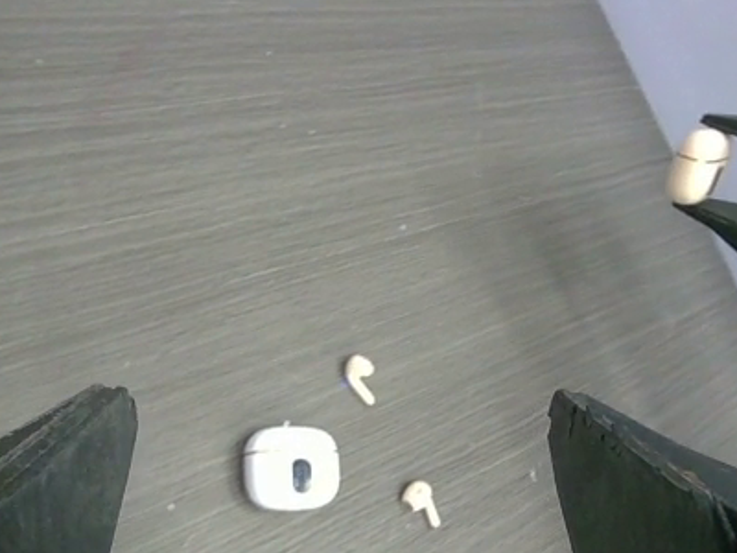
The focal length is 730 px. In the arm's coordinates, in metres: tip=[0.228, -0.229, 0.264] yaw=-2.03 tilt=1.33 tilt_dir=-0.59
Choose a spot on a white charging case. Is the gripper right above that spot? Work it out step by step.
White charging case: at (292, 459)
Going straight down, the gripper lands at: (92, 543)
Error right in the image ≈ 0.092 m
Error up in the image ≈ 0.046 m
Image right, in the arm's axes = (cos(yaw), sin(yaw)) = (cos(-2.03), sin(-2.03)) = (-0.443, -0.896)
Image up, in the arm's axes = (-sin(yaw), cos(yaw)) = (0.896, -0.443)
Move = error right × image right + error up × image up = 0.092 × (-0.443, -0.896) + 0.046 × (0.896, -0.443) = (0.000, -0.103) m
Goal = tip + move = (0.228, -0.229) + (0.000, -0.103) = (0.228, -0.332) m
Distance to move = √(0.000² + (-0.103)²) = 0.103 m
Lined up (within 0.02 m)? 0.103 ≥ 0.02, so no
